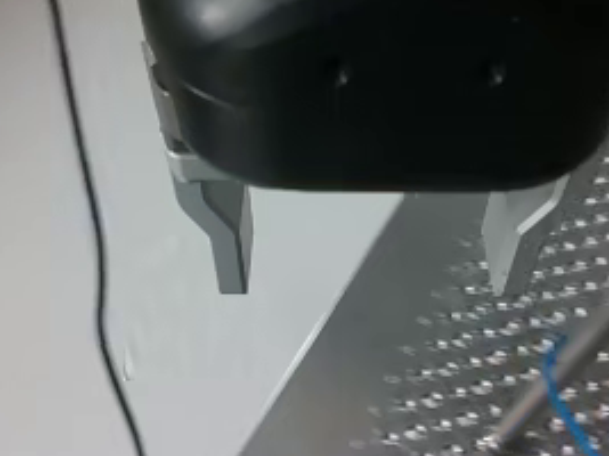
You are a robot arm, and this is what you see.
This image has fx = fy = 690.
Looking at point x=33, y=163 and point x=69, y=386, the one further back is point x=33, y=163.
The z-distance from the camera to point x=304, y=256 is 41 cm.
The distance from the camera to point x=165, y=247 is 42 cm.
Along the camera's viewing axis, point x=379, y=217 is 43 cm out.
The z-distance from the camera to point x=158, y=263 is 41 cm.
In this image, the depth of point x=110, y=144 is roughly 46 cm.
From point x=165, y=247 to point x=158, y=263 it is 1 cm.
